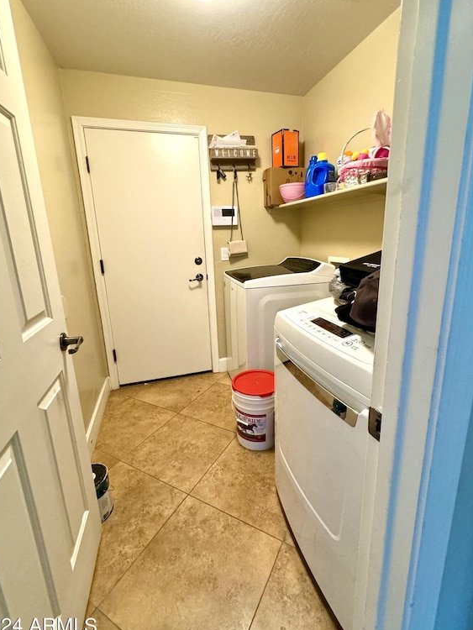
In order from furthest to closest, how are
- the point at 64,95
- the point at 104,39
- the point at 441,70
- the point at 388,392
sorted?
the point at 64,95, the point at 104,39, the point at 388,392, the point at 441,70

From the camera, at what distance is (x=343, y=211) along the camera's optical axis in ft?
6.71

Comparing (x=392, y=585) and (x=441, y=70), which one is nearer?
(x=441, y=70)

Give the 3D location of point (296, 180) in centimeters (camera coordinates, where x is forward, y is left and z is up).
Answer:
(226, -51, 114)

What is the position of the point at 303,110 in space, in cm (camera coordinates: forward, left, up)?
(239, -61, 185)

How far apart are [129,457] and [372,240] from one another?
209cm

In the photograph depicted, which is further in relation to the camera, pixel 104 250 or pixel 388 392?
pixel 104 250

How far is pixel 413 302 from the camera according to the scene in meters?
0.41

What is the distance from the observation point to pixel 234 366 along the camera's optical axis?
7.98 feet

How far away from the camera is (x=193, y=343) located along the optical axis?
2659mm

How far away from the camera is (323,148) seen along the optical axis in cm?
218

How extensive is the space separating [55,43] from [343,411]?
255 centimetres

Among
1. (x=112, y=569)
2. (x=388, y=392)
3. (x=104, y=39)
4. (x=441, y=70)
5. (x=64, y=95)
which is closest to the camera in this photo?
(x=441, y=70)

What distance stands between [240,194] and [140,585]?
99.2 inches

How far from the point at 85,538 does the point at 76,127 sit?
2.47 m

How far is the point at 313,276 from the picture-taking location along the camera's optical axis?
2.09 m

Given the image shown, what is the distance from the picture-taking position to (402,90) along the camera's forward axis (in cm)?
39

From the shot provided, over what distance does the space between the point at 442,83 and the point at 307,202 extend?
1859mm

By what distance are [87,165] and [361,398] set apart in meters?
2.42

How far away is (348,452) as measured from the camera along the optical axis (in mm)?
751

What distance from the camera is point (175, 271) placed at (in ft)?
8.01

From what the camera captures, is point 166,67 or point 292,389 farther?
point 166,67

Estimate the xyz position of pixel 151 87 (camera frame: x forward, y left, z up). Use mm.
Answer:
(2066, 650, 1757)
